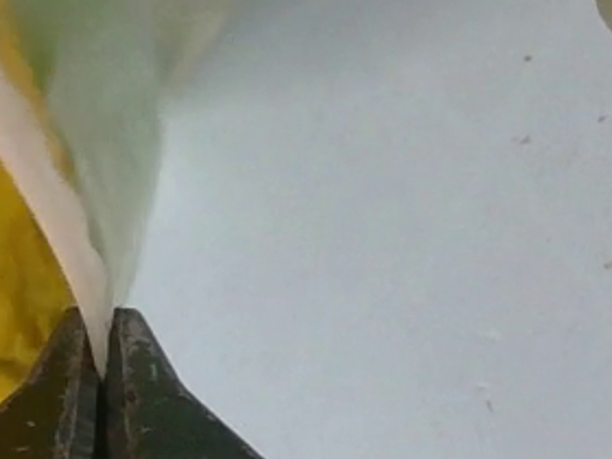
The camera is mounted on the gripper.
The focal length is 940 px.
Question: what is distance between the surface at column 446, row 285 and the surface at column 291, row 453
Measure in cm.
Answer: 6.7 cm

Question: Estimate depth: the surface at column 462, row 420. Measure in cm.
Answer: 25.9 cm

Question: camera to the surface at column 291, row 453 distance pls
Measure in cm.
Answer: 27.6 cm

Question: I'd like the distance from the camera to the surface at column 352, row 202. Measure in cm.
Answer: 26.2 cm

